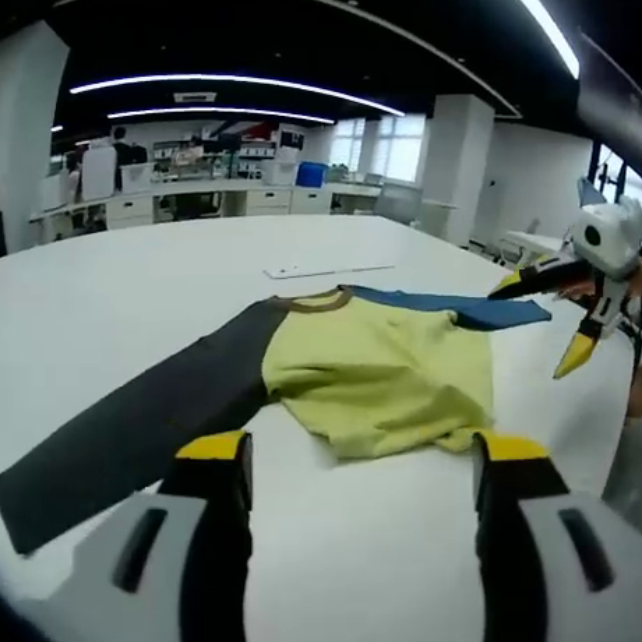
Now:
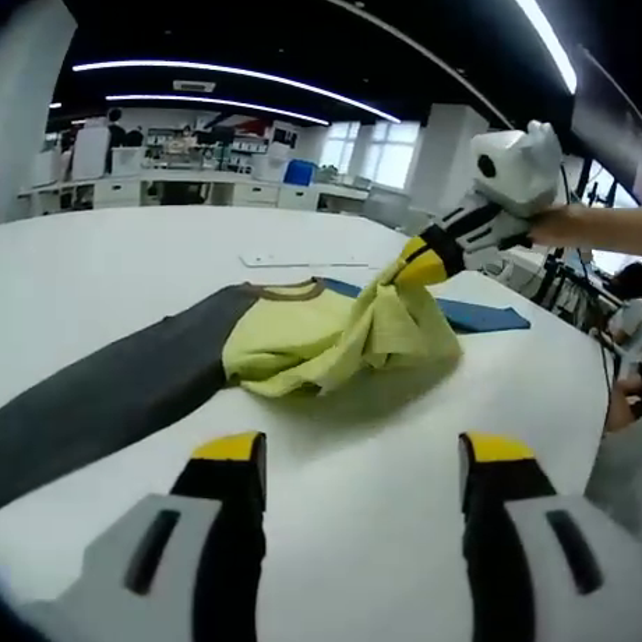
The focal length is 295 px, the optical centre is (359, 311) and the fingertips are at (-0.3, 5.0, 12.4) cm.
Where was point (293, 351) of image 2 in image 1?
[328, 364]
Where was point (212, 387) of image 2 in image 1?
[255, 404]
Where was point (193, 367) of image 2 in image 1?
[234, 386]
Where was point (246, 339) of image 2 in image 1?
[281, 355]
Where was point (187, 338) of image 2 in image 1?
[225, 357]
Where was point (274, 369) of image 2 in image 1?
[311, 383]
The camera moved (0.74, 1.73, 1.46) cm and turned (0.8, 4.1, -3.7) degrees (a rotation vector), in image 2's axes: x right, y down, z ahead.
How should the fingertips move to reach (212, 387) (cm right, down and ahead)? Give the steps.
Same point in image 1: (255, 404)
Lens distortion: large, but it has little effect on this depth
Corrected for the turn = (255, 404) rotated by (-0.8, -4.1, 3.7) degrees = (224, 404)
Disparity in y = 404 - 387 = 17 px
Pixels from centre = 404 - 311 = 93 px
Depth = (focal length × move down - pixels from centre × move ahead) / disparity = (295 × 1.73 - 93 × 1.46) / 17 = (510.35 - 135.78) / 17 = 374.57 / 17 = 22.0 cm
Right of the camera ≈ -12.3 cm
Down from the camera ≈ 6.3 cm
From the fingertips = (right, down, depth) - fingertips = (-12.3, 6.3, 22.0) - (-0.3, 5.0, 12.4) = (-12.0, 1.3, 9.6) cm
Is that point where the fingertips would close? no
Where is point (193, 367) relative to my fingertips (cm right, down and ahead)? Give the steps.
Same point in image 1: (234, 386)
Lens distortion: large, but it has little effect on this depth
Corrected for the turn = (234, 386) rotated by (-0.8, -4.1, 3.7) degrees = (203, 384)
Disparity in y = 384 - 367 = 17 px
Pixels from centre = 384 - 311 = 73 px
Depth = (focal length × move down - pixels from centre × move ahead) / disparity = (295 × 1.73 - 73 × 1.46) / 17 = (510.35 - 106.58) / 17 = 403.77 / 17 = 23.8 cm
Right of the camera ≈ -15.4 cm
Down from the camera ≈ 5.2 cm
From the fingertips = (right, down, depth) - fingertips = (-15.4, 5.2, 23.8) - (-0.3, 5.0, 12.4) = (-15.1, 0.2, 11.4) cm
Is that point where the fingertips would close? no
